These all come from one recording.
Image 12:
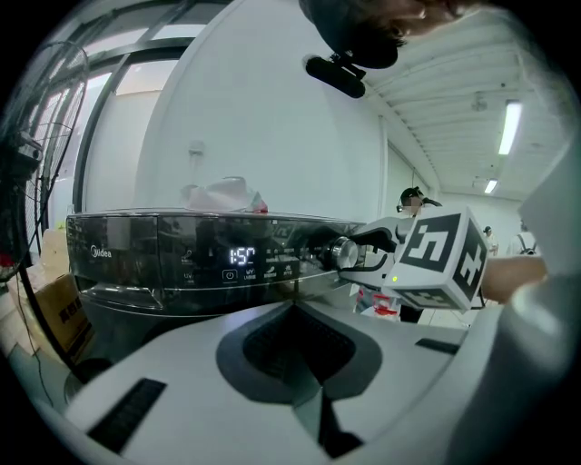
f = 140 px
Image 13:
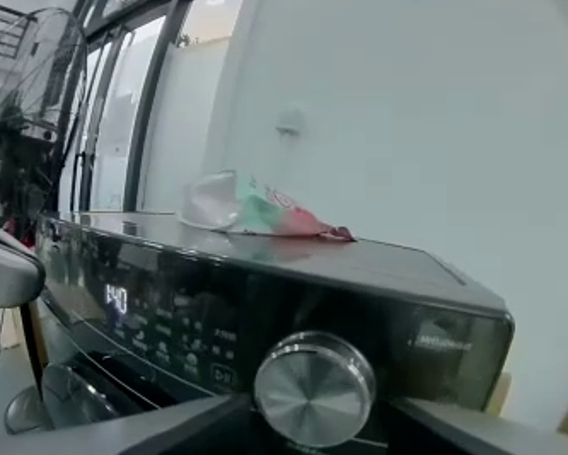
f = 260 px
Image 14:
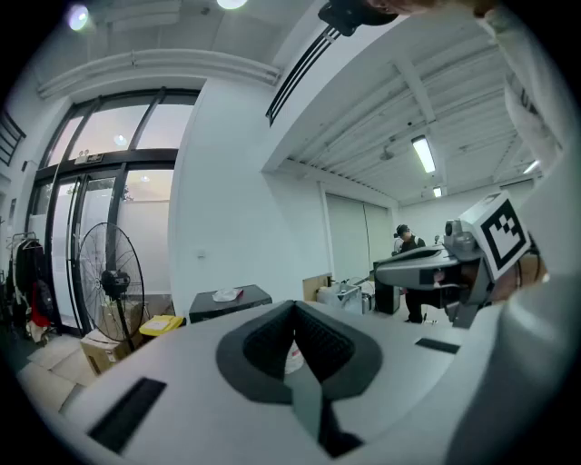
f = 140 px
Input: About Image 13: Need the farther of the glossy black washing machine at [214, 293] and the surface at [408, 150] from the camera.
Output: the surface at [408, 150]
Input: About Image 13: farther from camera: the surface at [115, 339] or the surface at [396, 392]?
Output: the surface at [115, 339]
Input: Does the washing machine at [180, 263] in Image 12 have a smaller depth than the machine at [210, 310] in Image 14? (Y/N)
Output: Y
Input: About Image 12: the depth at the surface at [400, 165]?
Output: roughly 1.997 m
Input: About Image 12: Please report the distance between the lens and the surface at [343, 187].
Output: roughly 1.223 m
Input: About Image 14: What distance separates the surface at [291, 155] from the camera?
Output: roughly 1.987 m
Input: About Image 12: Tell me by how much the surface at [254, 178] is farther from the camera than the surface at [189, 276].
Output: roughly 0.736 m
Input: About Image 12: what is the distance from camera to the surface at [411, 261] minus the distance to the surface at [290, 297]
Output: roughly -0.108 m
